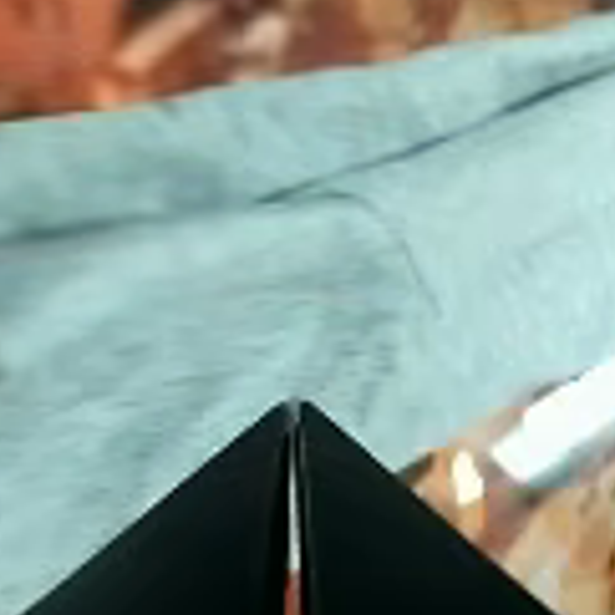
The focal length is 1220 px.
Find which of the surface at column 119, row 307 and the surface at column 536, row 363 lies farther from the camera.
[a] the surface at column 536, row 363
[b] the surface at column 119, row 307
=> [a]
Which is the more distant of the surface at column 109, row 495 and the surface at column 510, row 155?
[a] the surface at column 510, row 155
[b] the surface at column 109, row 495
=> [a]
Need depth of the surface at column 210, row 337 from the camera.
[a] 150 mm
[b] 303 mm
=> [b]
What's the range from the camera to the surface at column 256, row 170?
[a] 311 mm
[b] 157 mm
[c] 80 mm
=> [a]
